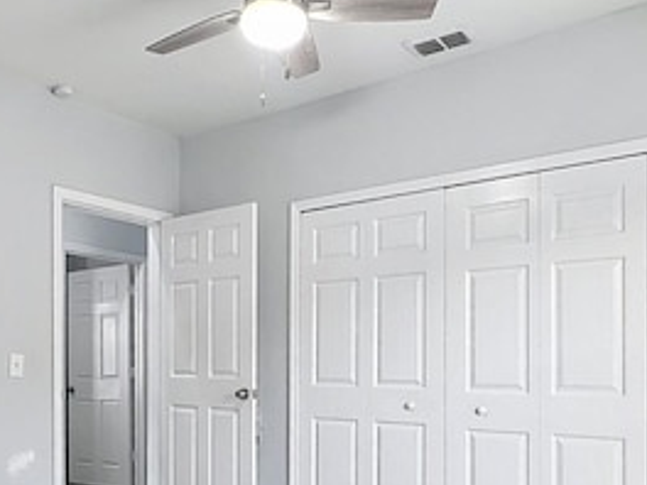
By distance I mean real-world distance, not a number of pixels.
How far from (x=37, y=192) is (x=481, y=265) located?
2588mm

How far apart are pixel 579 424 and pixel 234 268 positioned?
2274 millimetres

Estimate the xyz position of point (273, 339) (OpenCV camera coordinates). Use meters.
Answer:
(-0.35, 0.67, 4.32)

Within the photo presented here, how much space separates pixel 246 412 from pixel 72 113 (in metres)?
2.18

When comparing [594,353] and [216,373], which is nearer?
[594,353]

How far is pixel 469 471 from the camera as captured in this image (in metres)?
3.49

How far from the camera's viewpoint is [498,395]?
3481 millimetres

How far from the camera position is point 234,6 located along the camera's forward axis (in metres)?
3.30

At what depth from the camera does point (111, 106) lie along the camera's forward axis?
441cm

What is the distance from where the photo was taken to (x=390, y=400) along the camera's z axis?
12.5 ft

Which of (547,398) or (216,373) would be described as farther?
(216,373)

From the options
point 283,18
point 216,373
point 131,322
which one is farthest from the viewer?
point 131,322

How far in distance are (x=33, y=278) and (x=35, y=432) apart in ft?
3.00

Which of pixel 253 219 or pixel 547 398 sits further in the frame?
pixel 253 219

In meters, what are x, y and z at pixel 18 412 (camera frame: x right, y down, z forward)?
(-1.78, 0.99, 3.55)

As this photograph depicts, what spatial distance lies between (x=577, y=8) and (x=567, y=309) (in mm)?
1414

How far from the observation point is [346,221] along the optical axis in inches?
164

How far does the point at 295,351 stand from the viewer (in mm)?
4183

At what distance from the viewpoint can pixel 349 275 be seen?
161 inches

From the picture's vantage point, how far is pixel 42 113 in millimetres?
4030

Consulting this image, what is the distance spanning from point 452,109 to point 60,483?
10.4 ft

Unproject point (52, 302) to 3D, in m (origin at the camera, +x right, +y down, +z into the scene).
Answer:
(-1.64, 0.38, 3.82)

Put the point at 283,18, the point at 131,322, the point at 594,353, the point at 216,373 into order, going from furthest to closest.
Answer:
the point at 131,322 → the point at 216,373 → the point at 594,353 → the point at 283,18
